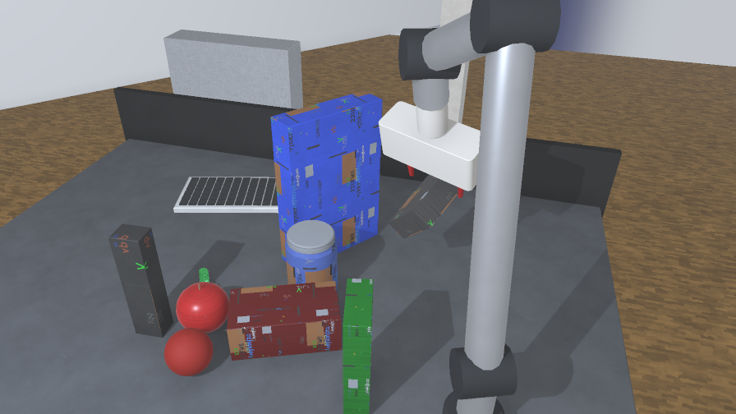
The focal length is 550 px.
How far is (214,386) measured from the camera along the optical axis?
2.537 ft

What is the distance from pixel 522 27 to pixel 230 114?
0.94 metres

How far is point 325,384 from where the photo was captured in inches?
30.74

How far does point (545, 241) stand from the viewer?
1079 mm

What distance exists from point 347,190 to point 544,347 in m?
0.41

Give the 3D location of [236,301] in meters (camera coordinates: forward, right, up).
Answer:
(0.825, -0.198, -0.143)

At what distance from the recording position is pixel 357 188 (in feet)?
3.25

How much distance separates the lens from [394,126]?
0.78 m

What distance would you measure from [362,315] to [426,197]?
0.22 meters

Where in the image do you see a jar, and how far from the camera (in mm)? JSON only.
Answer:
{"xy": [311, 253], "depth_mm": 843}

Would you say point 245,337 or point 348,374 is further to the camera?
point 245,337

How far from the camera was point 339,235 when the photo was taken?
3.329 feet

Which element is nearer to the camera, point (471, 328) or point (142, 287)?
point (471, 328)

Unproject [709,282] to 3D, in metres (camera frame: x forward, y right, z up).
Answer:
(2.205, 1.370, -0.305)

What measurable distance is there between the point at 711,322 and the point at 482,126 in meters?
1.93

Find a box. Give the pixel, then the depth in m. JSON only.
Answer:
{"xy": [141, 279], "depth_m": 0.786}

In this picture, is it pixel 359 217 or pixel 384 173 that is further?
pixel 384 173

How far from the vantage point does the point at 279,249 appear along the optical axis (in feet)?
3.42

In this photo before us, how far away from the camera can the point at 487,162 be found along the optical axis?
554mm

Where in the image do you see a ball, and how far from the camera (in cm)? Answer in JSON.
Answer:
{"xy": [188, 351], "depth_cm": 75.1}
